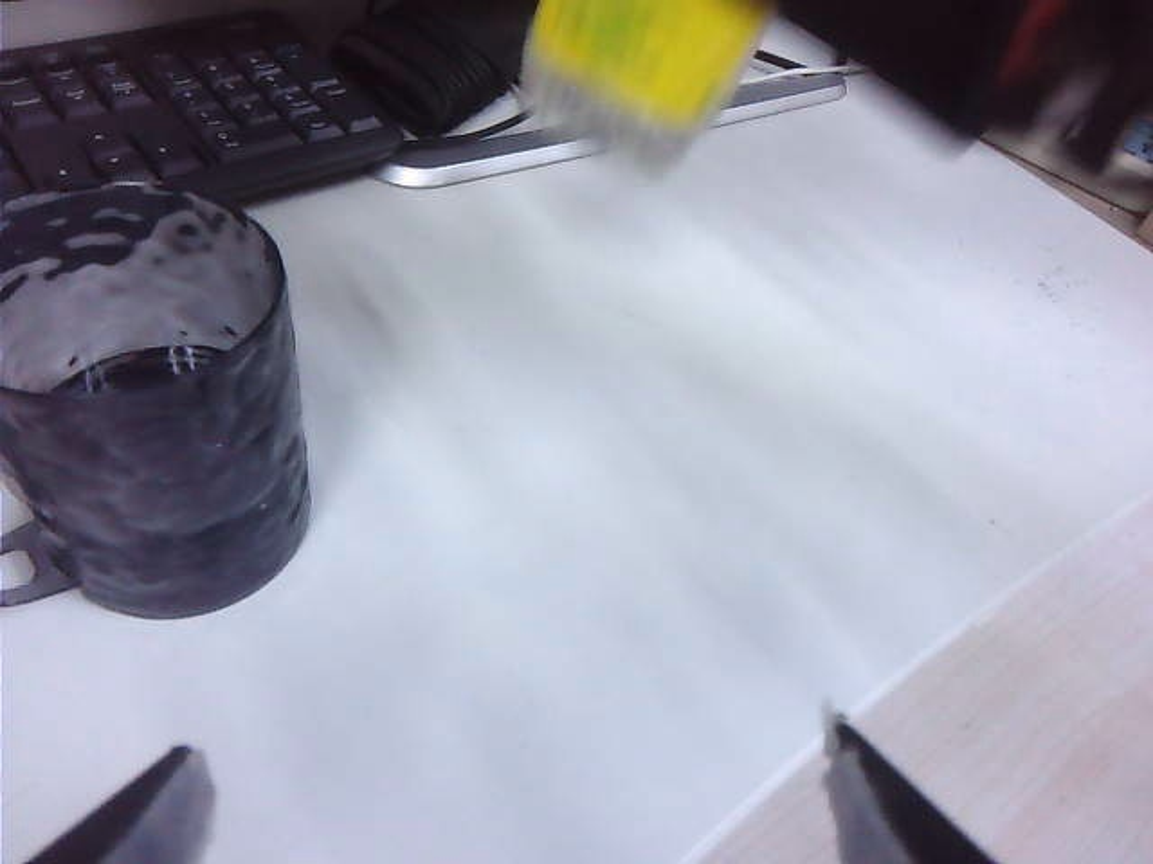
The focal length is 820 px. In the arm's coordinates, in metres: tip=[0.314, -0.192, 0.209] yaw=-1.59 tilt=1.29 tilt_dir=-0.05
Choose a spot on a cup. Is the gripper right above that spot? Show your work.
Cup: pixel (154, 458)
Where the gripper would land: below the picture
Offset right in the picture: about -0.085 m
Offset up in the picture: about 0.085 m
Picture right, in the arm's axes = (cos(yaw), sin(yaw)) = (cos(-1.59), sin(-1.59)) = (-0.019, -1.000)
Picture up, in the arm's axes = (-sin(yaw), cos(yaw)) = (1.000, -0.019)
Move = offset right * picture right + offset up * picture up = -0.085 * (-0.019, -1.000) + 0.085 * (1.000, -0.019) = (0.087, 0.083) m
Goal = tip + move = (0.314, -0.192) + (0.087, 0.083) = (0.401, -0.109) m
Length of the move = sqrt(0.087^2 + 0.083^2) = 0.120 m
Lined up (within 0.02 m)? 0.120 >= 0.02, so no
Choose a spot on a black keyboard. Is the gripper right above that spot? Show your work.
Black keyboard: pixel (226, 108)
Where the gripper would land: below the picture
Offset right in the picture: about -0.149 m
Offset up in the picture: about 0.317 m
Picture right, in the arm's axes = (cos(yaw), sin(yaw)) = (cos(-1.59), sin(-1.59)) = (-0.019, -1.000)
Picture up, in the arm's axes = (-sin(yaw), cos(yaw)) = (1.000, -0.019)
Move = offset right * picture right + offset up * picture up = -0.149 * (-0.019, -1.000) + 0.317 * (1.000, -0.019) = (0.320, 0.143) m
Goal = tip + move = (0.314, -0.192) + (0.320, 0.143) = (0.634, -0.049) m
Length of the move = sqrt(0.320^2 + 0.143^2) = 0.350 m
Lined up (within 0.02 m)? 0.350 >= 0.02, so no
